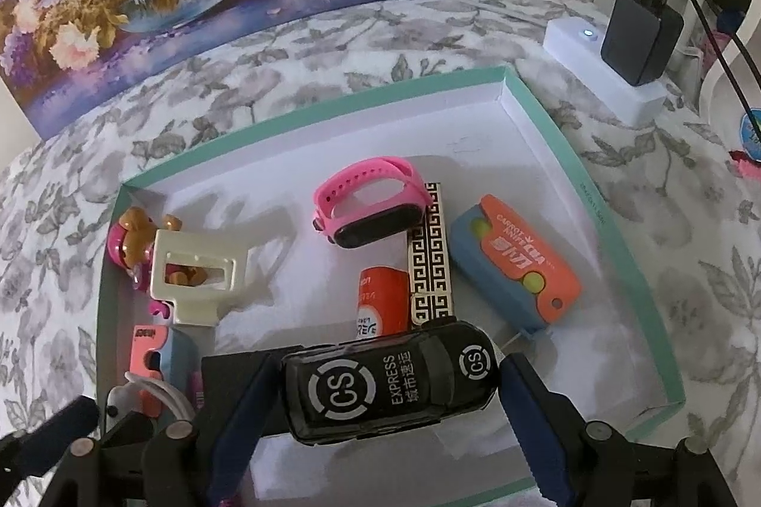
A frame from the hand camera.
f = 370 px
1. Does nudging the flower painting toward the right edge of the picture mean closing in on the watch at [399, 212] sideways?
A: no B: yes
B
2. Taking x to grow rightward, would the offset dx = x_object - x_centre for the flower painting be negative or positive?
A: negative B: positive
A
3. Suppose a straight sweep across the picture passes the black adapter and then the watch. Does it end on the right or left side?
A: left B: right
A
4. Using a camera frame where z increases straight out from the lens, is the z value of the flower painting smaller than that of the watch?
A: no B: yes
A
